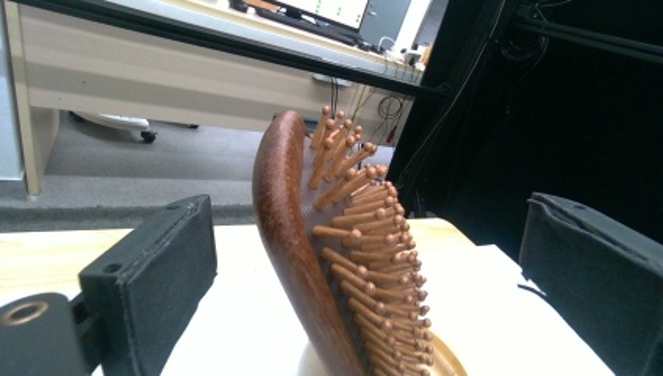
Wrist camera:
Quick one: depth of point column 60, row 79?
A. 38.6 centimeters
B. 63.2 centimeters
C. 103.6 centimeters
D. 169.8 centimeters
Answer:
C
Can you tell how far point column 632, row 345 is from the camera?
A. 6.5 centimeters
B. 12.1 centimeters
C. 3.5 centimeters
D. 22.4 centimeters
Answer:
A
Is point column 432, row 69 farther from the camera than point column 72, row 32, or is it the other way around?
A. point column 432, row 69
B. point column 72, row 32
Answer:
A
how much farther is point column 338, row 57 compared to point column 255, row 347
A. 43.6 centimeters
B. 108.8 centimeters
C. 172.0 centimeters
D. 68.8 centimeters
Answer:
B
How far is point column 632, row 345 to point column 72, row 32?
A. 56.7 centimeters
B. 86.3 centimeters
C. 37.3 centimeters
D. 131.4 centimeters
Answer:
D
Distance between point column 60, row 79 and point column 255, row 347 please
A. 403.2 centimeters
B. 218.7 centimeters
C. 118.7 centimeters
D. 743.1 centimeters
Answer:
C
does point column 598, row 202 sit further than 50 centimeters away from the lens
A. No
B. Yes
Answer:
B
distance from point column 432, row 69 to point column 598, row 202?
A. 70.5 centimeters
B. 138.2 centimeters
C. 35.9 centimeters
Answer:
A
